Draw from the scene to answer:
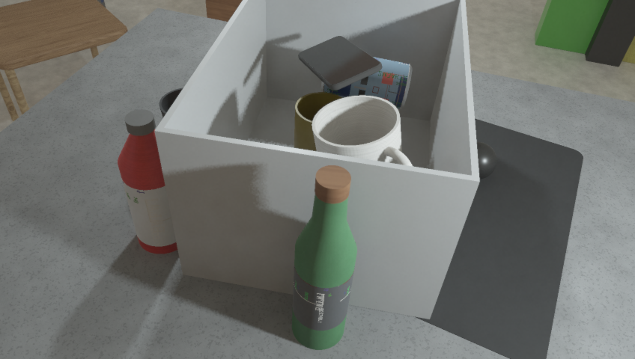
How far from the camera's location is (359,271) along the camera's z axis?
22.59 inches

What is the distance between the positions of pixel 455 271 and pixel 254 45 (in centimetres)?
43.2

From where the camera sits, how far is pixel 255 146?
480mm

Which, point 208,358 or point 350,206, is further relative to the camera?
point 208,358

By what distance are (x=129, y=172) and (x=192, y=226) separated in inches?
3.60

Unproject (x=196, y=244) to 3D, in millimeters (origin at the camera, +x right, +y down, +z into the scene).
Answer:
(-137, 73, 592)

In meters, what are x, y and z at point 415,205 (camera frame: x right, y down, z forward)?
(0.092, 0.024, 0.494)

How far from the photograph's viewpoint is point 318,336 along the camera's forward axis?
555mm

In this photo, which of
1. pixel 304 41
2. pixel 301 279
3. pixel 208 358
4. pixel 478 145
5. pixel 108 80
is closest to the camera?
pixel 301 279

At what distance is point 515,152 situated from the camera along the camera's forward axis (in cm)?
85.0

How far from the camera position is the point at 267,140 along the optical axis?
2.728ft

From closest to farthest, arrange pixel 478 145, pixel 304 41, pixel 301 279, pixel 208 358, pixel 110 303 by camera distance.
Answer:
1. pixel 301 279
2. pixel 208 358
3. pixel 110 303
4. pixel 478 145
5. pixel 304 41

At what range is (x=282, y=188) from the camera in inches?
20.04

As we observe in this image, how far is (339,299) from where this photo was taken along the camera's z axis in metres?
0.52

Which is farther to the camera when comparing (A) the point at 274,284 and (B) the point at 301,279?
(A) the point at 274,284

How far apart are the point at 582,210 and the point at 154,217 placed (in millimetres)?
595

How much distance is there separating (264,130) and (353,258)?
0.41 metres

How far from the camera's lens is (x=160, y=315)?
0.59 metres

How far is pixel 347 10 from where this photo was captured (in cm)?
79.0

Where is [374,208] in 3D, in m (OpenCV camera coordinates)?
(0.055, 0.028, 0.506)

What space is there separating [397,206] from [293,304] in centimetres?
15.7

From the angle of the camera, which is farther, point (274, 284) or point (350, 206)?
point (274, 284)

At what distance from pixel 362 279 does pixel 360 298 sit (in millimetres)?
37
